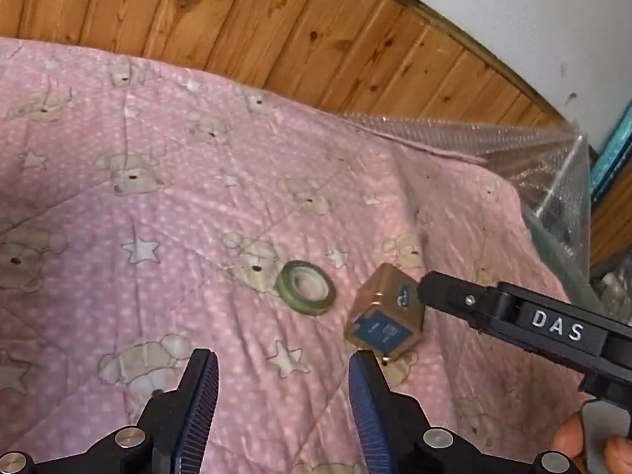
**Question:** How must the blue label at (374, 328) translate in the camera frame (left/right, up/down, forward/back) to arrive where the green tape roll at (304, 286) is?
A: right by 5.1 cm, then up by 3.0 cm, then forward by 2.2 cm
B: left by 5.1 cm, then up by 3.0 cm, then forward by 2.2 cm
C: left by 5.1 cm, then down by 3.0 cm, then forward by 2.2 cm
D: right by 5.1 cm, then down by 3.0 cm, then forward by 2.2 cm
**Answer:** B

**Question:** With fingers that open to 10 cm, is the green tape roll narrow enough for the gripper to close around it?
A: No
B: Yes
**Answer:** B

